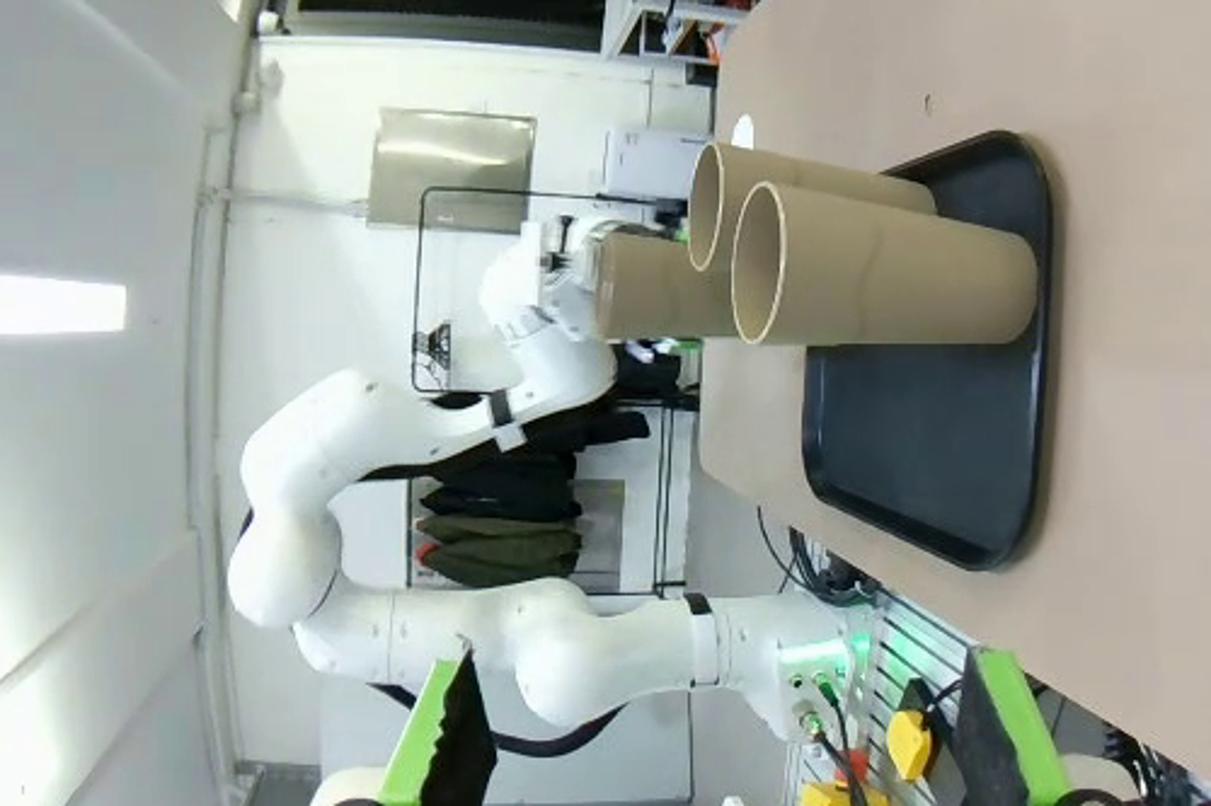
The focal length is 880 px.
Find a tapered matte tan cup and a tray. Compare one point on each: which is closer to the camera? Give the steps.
Tapered matte tan cup: at (831, 269), depth ~ 42.0 cm
Tray: at (919, 432), depth ~ 60.3 cm
Comparison: 42.0 < 60.3
Closer to the camera: tapered matte tan cup
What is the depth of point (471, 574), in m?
3.972
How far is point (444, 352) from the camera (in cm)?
410.1
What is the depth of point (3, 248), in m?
1.835
